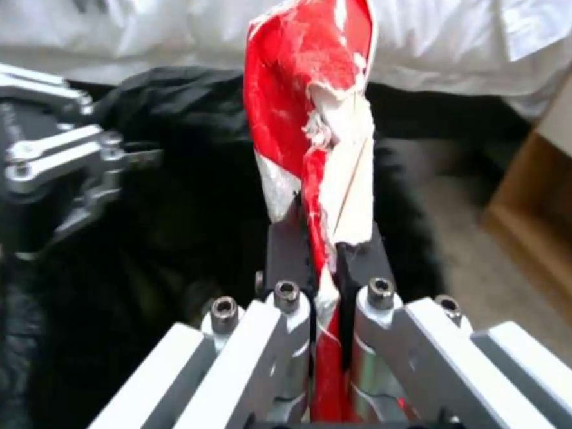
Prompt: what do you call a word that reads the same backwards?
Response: A palindrome

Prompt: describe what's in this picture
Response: A robot gripper pinches a torn, crumpled red and white piece of material above a black plastic bag, with white plastic behind it and part of another gripper at left.

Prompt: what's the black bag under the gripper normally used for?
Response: Holding trash

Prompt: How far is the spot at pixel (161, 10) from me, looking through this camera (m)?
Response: 0.461 metres or so.

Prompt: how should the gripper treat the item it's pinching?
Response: Keep a firm, steady grip and move slowly, since it's torn and could rip further.

